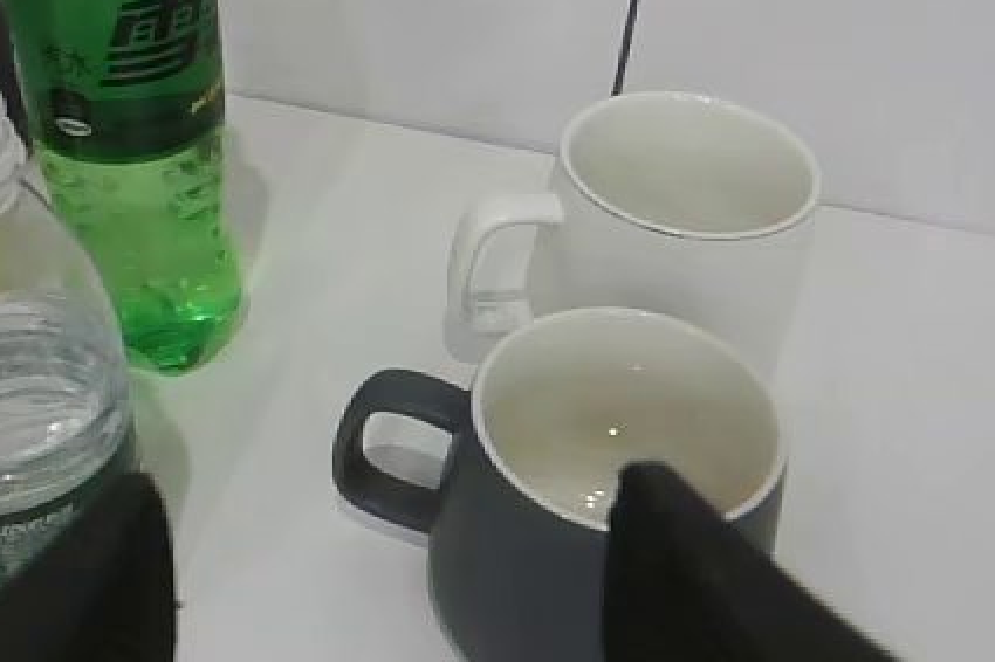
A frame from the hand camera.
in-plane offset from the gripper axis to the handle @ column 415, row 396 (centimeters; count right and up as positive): [1, -7]
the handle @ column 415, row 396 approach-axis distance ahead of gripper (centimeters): 17
